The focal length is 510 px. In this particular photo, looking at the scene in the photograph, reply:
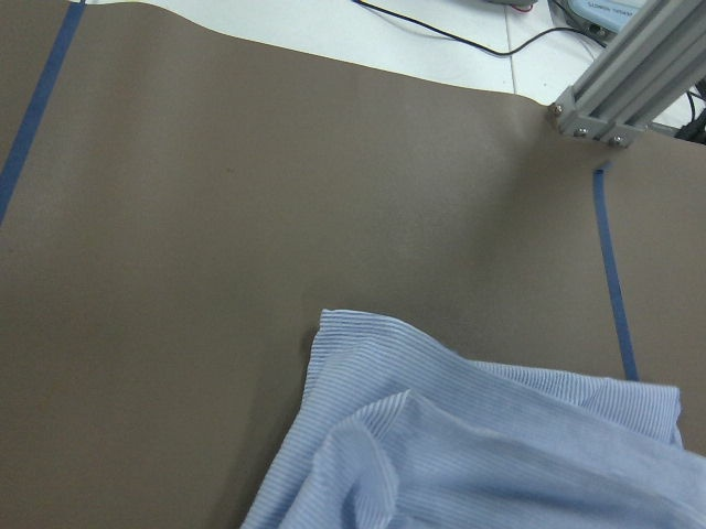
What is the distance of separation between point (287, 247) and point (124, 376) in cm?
11.7

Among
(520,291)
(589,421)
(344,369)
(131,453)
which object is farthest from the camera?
(520,291)

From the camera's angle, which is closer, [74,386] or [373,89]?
[74,386]

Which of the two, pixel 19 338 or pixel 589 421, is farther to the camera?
pixel 589 421

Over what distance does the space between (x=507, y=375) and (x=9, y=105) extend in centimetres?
34.8

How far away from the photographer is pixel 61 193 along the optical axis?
0.974 feet

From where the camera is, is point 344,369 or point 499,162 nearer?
point 344,369

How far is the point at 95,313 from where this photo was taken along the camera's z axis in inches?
10.81

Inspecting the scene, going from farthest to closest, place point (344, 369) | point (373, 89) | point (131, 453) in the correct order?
point (373, 89), point (344, 369), point (131, 453)

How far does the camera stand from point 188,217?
1.019 ft

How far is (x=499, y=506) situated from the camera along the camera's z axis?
0.905 feet

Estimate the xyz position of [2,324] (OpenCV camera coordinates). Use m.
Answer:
(-0.179, 0.029, 0.261)

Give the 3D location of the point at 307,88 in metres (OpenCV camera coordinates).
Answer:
(-0.034, -0.130, 0.374)

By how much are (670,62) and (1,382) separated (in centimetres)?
44.2

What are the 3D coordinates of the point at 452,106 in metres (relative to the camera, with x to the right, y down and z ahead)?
(0.078, -0.126, 0.402)

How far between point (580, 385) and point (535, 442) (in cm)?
5.4

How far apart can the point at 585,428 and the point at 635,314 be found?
0.101m

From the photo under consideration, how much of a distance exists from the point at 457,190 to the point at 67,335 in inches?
10.32

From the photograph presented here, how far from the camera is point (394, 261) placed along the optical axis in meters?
0.333

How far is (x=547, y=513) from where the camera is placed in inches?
10.99

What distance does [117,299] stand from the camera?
0.920ft

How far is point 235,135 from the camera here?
13.49 inches

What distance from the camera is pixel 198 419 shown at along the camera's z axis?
0.266 m
